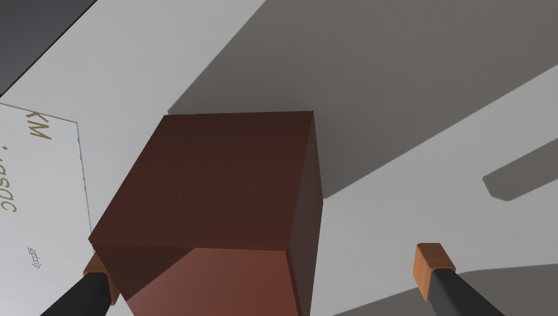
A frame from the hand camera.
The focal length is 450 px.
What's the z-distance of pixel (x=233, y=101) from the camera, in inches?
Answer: approx. 6.0 inches
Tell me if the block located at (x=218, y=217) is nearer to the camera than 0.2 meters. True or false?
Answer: true
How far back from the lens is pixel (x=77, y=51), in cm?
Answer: approx. 15.0 centimeters
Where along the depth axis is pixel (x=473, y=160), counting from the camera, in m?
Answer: approx. 0.153 meters
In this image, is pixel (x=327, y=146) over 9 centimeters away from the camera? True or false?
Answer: true
